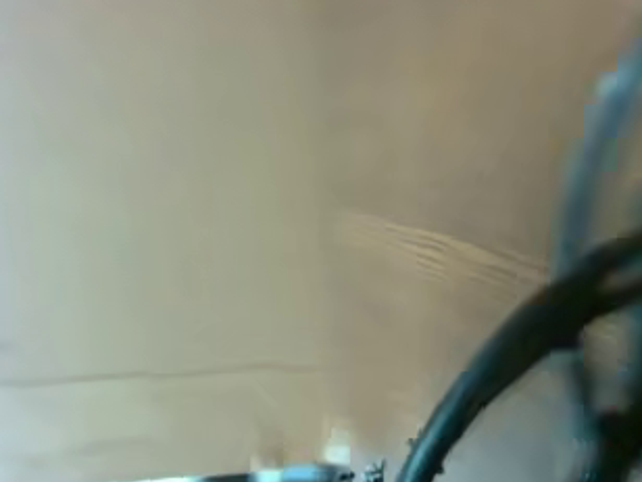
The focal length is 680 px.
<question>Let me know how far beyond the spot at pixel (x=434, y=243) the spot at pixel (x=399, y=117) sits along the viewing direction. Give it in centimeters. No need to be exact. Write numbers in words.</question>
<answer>Nine centimetres.</answer>
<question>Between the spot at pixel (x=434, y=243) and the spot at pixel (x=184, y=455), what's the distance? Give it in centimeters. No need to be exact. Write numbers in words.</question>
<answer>Fifty-nine centimetres.</answer>
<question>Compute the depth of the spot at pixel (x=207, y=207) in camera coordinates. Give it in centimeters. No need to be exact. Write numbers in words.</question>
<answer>Ninety-four centimetres.</answer>
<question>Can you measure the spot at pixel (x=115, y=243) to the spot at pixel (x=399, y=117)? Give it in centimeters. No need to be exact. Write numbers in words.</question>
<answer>Forty-seven centimetres.</answer>
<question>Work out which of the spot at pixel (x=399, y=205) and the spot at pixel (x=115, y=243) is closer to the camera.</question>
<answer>The spot at pixel (x=399, y=205).</answer>
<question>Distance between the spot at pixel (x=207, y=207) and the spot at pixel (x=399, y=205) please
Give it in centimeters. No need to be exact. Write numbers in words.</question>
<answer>Thirty-nine centimetres.</answer>
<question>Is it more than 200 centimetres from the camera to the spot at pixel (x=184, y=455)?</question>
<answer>No.</answer>
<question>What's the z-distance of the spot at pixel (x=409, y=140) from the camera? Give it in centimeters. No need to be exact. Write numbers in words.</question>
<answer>Fifty-eight centimetres.</answer>
